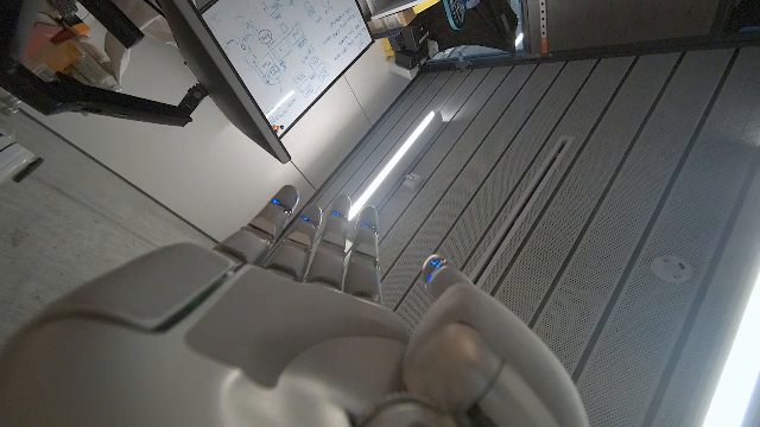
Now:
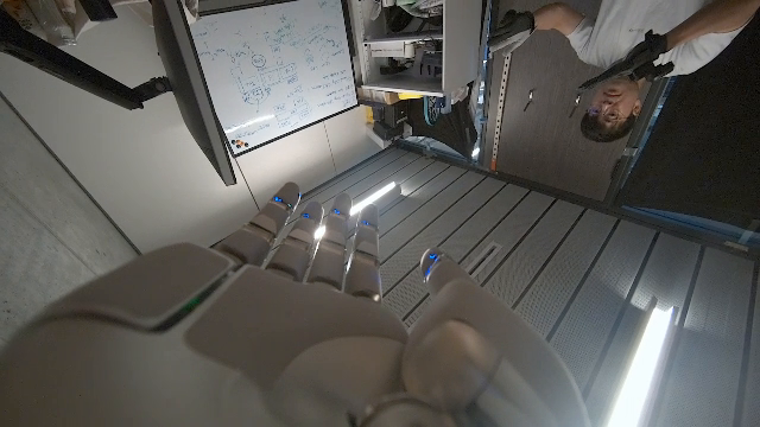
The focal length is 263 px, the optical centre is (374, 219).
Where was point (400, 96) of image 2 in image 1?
[416, 10]
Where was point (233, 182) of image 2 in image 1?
[288, 159]
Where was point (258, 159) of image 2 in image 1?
[297, 136]
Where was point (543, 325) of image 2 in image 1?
[643, 208]
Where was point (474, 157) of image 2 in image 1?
[518, 46]
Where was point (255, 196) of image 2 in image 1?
[303, 171]
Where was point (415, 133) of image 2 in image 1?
[441, 47]
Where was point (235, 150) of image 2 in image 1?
[276, 134]
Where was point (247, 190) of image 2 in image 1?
[295, 167]
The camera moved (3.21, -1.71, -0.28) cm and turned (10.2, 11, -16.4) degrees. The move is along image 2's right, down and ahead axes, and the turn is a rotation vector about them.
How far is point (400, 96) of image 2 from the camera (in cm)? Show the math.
In image 1: (416, 10)
Lens distortion: small, but non-square pixels can throw off triangulation
Depth by eye ≈ 229.9 cm
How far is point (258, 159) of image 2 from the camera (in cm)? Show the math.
In image 1: (297, 136)
Lens distortion: small
Without the rotation = (297, 136) rotated by (-10.2, -11, 16.4) degrees = (265, 155)
Shift in x = 265 - 258 = 7 px, too small to triangulate
Depth by eye ≈ 222.7 cm
